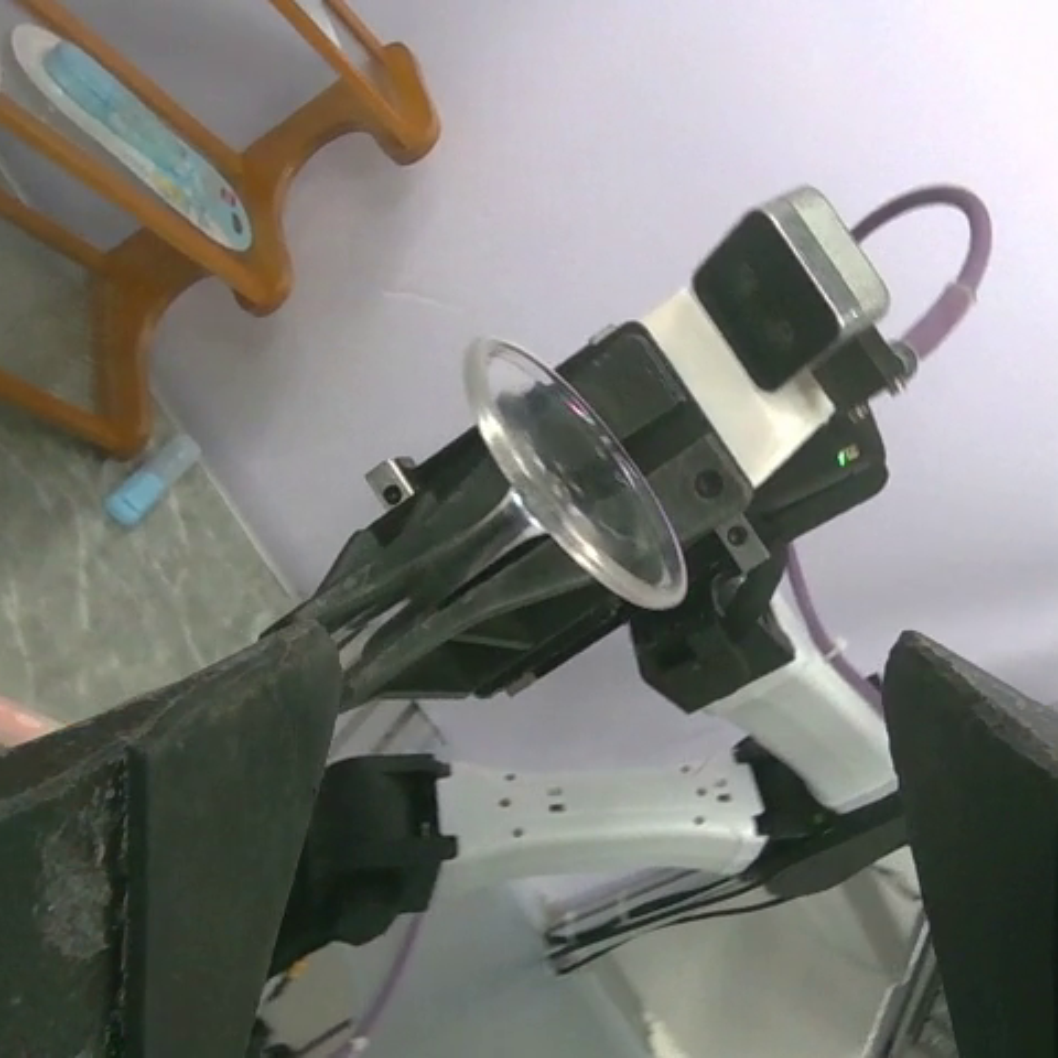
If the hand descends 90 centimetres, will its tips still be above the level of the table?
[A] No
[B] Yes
[A] No
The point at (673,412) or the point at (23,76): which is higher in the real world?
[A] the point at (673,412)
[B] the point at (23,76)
[A] the point at (673,412)
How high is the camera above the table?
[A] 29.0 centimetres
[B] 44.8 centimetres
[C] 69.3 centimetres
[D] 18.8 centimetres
[B] 44.8 centimetres
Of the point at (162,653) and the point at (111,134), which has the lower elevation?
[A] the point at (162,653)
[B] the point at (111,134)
[A] the point at (162,653)
